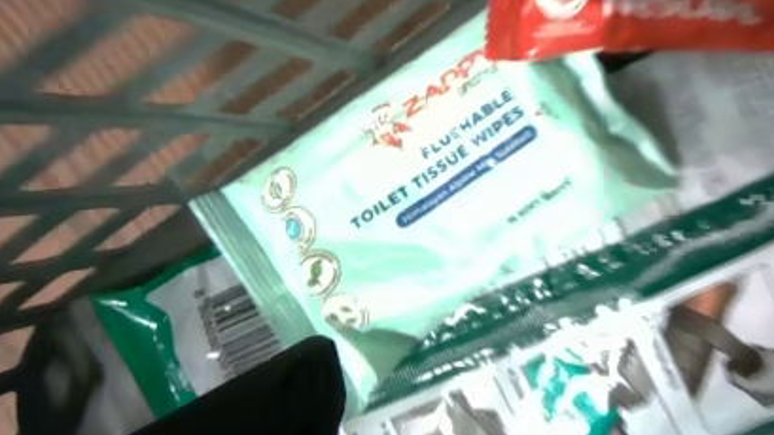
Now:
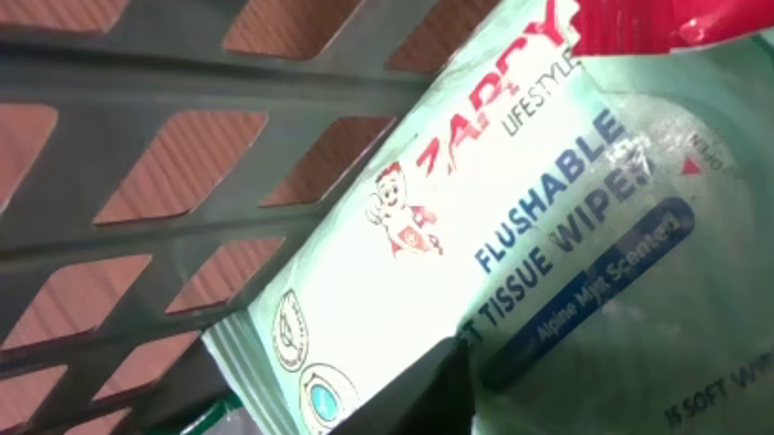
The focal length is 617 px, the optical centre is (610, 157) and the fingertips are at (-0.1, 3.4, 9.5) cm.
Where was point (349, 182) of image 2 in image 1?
[332, 111]
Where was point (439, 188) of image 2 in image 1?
[413, 116]
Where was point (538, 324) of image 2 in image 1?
[450, 183]
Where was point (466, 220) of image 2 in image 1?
[425, 131]
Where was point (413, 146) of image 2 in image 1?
[400, 96]
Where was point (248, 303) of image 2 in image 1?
[224, 184]
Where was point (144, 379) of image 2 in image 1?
[120, 243]
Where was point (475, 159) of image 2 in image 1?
[439, 104]
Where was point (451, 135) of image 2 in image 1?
[426, 93]
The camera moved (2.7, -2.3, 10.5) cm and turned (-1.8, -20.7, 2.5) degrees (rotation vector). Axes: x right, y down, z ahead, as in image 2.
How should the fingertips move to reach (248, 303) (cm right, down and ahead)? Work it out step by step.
Match in image 1: (224, 184)
Lens distortion: small
With the camera's turn undone = (224, 184) rotated by (1.8, 20.7, -2.5) degrees = (487, 172)
Shift in x = 487 - 248 = 239 px
Pixels from centre = 487 - 610 = -123 px
Depth = (focal length × move right - pixels from centre × move ahead) / shift = (617 × 2.7 - (-123) × 10.5) / 239 = (1665.9 - (-1291.5)) / 239 = 2957.4 / 239 = 12.4 cm
Right of the camera = (x - centre x) × depth / focal length = (248 - 610) × 12.4 / 617 = -7.3 cm
Down from the camera = (y - centre y) × depth / focal length = (303 - 157) × 12.4 / 617 = 2.9 cm
From the fingertips = (right, down, depth) - fingertips = (-7.3, 2.9, 12.4) - (-0.1, 3.4, 9.5) = (-7.2, -0.5, 2.9) cm
If I closed now, would that point be between the fingertips? no
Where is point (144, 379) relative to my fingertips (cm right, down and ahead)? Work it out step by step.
Match in image 1: (120, 243)
Lens distortion: small
With the camera's turn undone = (120, 243) rotated by (1.8, 20.7, -2.5) degrees = (416, 223)
Shift in x = 416 - 144 = 272 px
Pixels from centre = 416 - 610 = -194 px
Depth = (focal length × move right - pixels from centre × move ahead) / shift = (617 × 2.7 - (-194) × 10.5) / 272 = (1665.9 - (-2037)) / 272 = 3702.9 / 272 = 13.6 cm
Right of the camera ≈ -10.4 cm
Down from the camera ≈ 5.0 cm
From the fingertips = (right, down, depth) - fingertips = (-10.4, 5.0, 13.6) - (-0.1, 3.4, 9.5) = (-10.3, 1.6, 4.1) cm
If I closed now, would that point be between the fingertips? no
